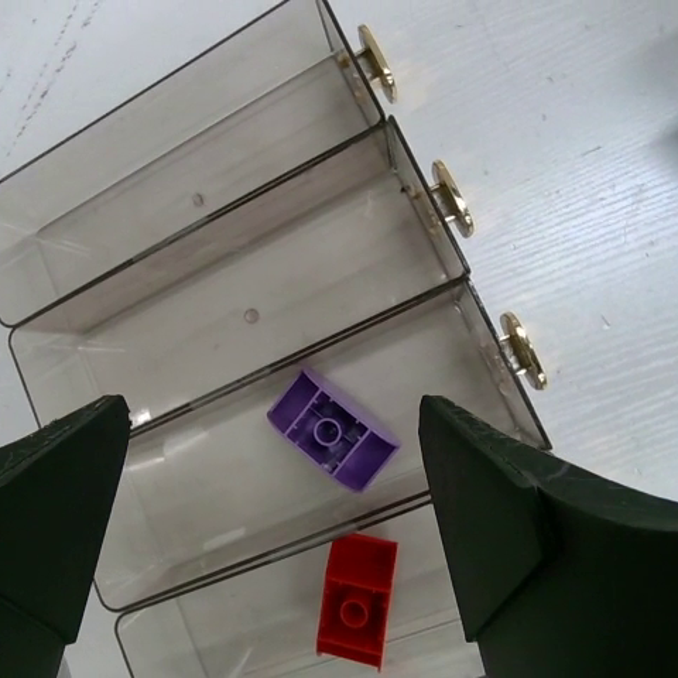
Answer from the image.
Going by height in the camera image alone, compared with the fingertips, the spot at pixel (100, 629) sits lower.
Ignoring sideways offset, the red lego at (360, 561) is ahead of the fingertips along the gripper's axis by 0.6 centimeters.
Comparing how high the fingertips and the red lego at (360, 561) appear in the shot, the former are higher.
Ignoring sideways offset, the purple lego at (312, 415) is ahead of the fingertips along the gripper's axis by 6.6 centimeters.
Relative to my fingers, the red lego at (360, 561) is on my right.
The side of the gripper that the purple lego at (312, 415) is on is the right.
